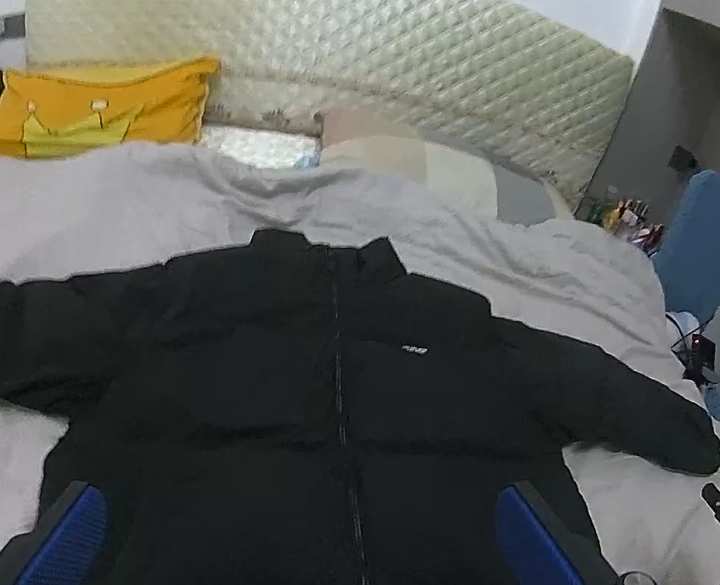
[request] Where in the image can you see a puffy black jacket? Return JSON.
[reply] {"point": [342, 458]}
